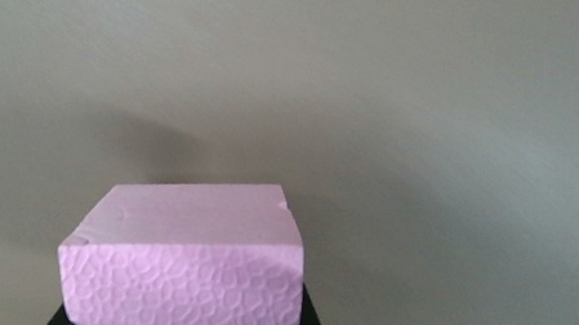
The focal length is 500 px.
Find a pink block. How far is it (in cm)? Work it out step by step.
Position in the image: (183, 274)
Edges: (66, 309), (299, 309)
Span in pixels = 299 − 66 = 233 px
Real span ≈ 5.8 cm
Distance = focal length × real span / span in pixels = 500 × 5.8 / 233 = 12.4 cm
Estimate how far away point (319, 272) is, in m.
0.24
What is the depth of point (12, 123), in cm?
22.7
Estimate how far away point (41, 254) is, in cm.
23.5
